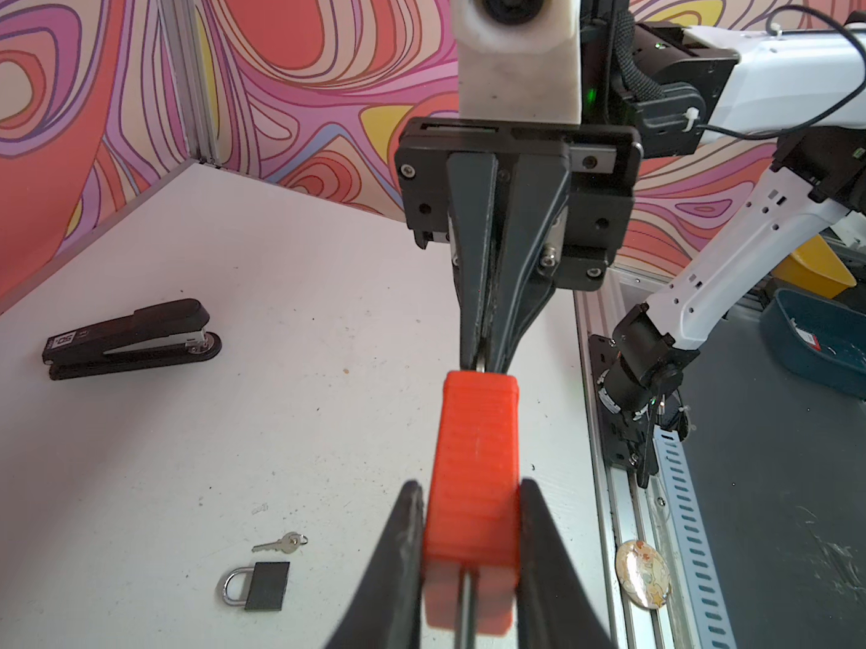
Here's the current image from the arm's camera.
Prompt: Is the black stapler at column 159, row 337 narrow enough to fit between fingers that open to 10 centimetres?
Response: yes

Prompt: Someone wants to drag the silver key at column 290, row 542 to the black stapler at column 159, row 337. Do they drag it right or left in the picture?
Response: left

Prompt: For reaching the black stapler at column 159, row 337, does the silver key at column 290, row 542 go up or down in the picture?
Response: up

